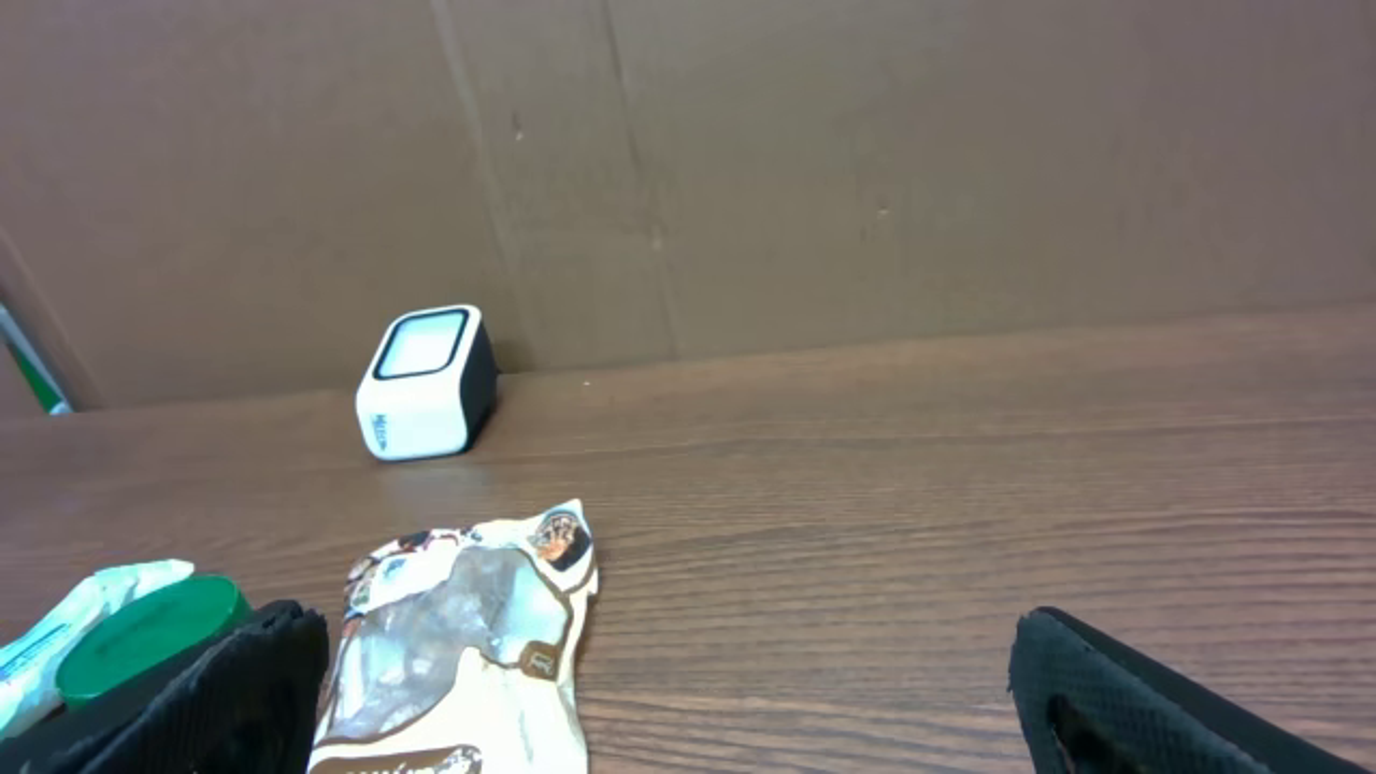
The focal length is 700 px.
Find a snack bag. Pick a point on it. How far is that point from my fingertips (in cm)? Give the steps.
Where the fingertips would meet: pixel (680, 640), depth ≈ 9.5 cm
Snack bag: pixel (452, 684), depth ≈ 30.0 cm
Forward = object depth - fingertip depth = 30.0 - 9.5 = 20.5 cm
Right of the fingertips ≈ -9.9 cm
Down from the fingertips ≈ 9.5 cm
Distance = sqrt(forward^2 + right^2 + down^2) = sqrt(20.5^2 + (-9.9)^2 + 9.5^2) = 24.7 cm
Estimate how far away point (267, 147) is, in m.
0.66
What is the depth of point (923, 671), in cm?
29.6
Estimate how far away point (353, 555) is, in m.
0.46
